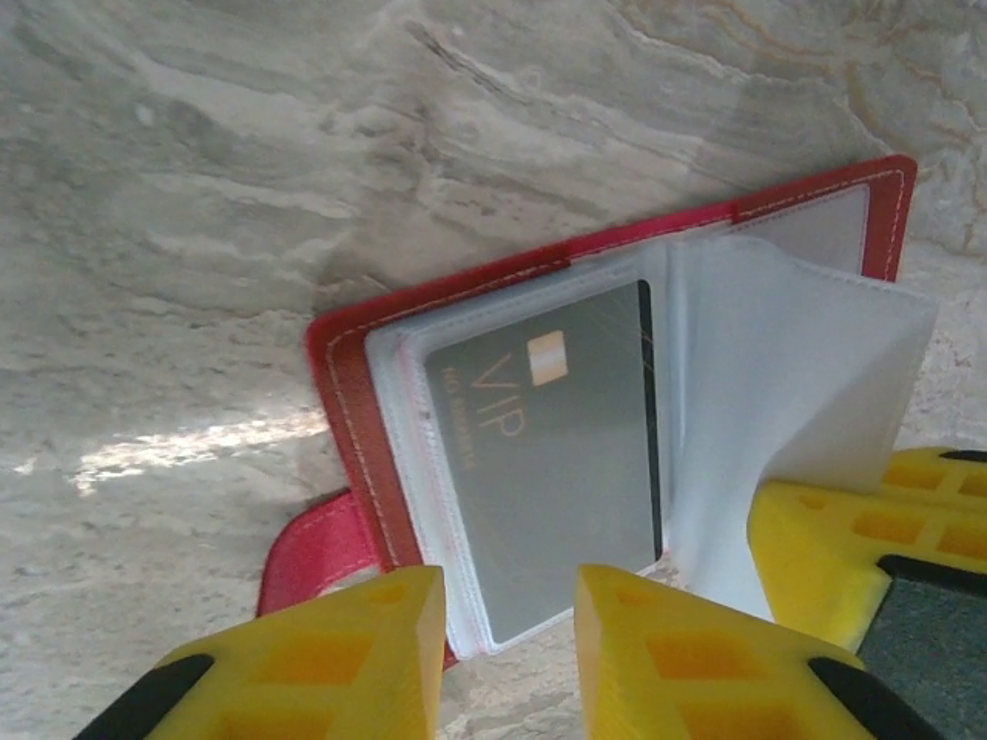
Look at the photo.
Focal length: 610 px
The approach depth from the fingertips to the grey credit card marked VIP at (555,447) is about 5.1 cm.
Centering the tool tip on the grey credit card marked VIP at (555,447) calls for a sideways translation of 1.1 cm right.
